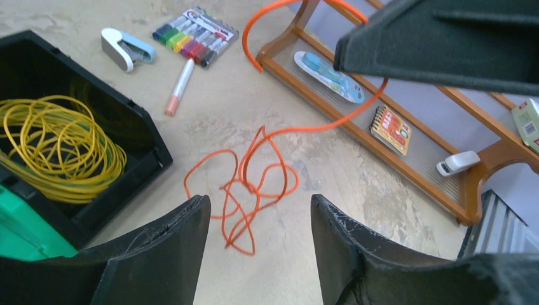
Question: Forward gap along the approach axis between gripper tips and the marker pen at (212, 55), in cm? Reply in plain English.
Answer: Measured along the approach axis, the fingertips are short of the marker pen at (212, 55) by 34.8 centimetres.

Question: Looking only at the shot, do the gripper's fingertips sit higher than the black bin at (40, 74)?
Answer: No.

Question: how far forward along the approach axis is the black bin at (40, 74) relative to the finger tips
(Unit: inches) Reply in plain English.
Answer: In the gripper's forward direction, the gap from the tips to the black bin at (40, 74) measures 6.8 inches.

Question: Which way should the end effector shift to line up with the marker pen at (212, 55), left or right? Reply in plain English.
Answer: Horizontally, the marker pen at (212, 55) is offset from the gripper to the left.

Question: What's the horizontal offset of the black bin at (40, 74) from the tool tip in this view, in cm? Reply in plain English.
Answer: Measured left/right from the fingertips, the black bin at (40, 74) sits 23.9 centimetres to the left.

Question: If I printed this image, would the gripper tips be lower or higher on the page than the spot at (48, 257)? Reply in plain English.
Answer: In the image, the gripper tips appear higher than the spot at (48, 257).

